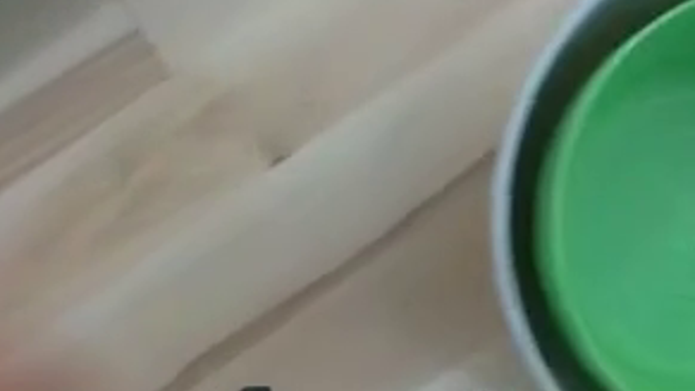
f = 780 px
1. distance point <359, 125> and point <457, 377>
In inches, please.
3.5
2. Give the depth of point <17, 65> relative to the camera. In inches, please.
9.9
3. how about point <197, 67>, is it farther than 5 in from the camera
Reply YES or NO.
YES
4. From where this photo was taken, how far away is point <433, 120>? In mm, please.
262
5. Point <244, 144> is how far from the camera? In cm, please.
25.5
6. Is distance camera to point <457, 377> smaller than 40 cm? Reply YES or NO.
YES
